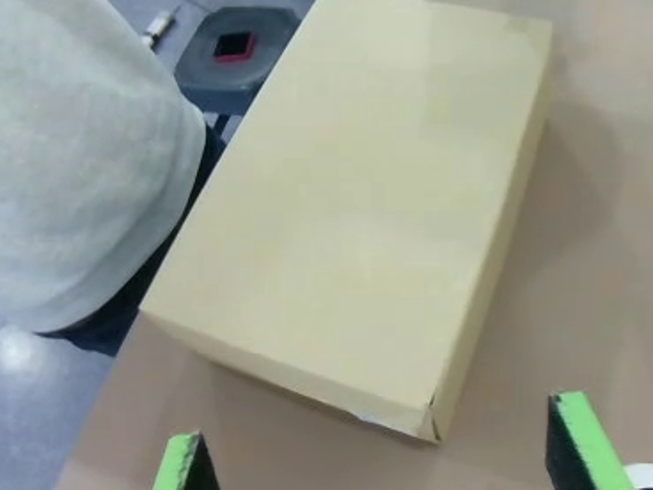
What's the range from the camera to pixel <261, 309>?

about 424 millimeters

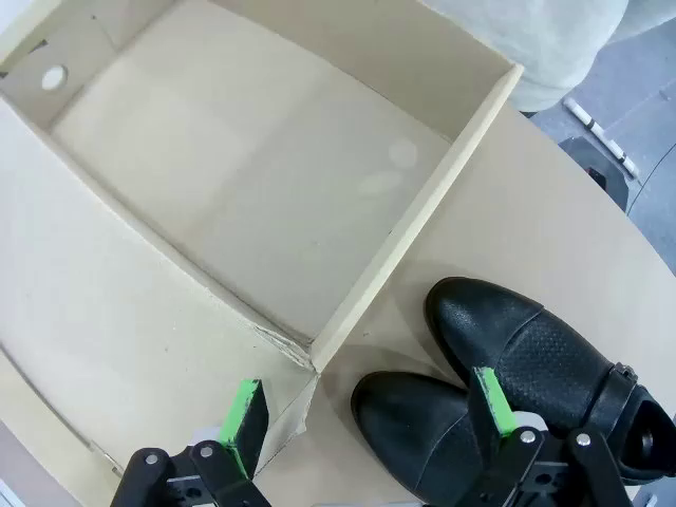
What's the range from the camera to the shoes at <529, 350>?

about 235 millimeters

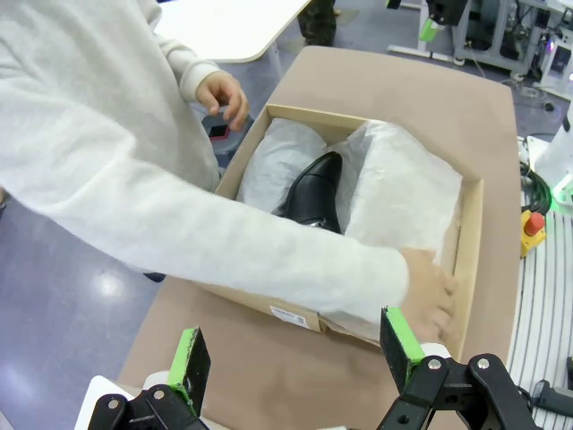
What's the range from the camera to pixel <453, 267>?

about 486 millimeters

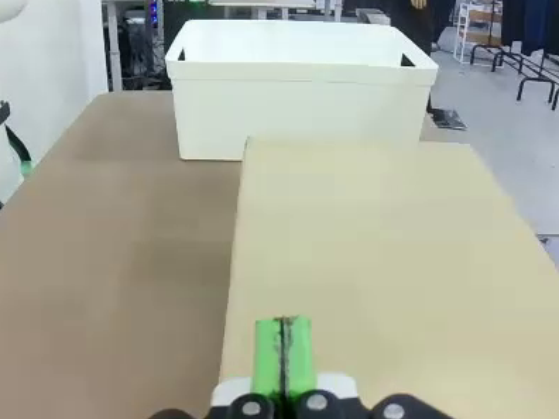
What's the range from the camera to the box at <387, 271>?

about 309 millimeters

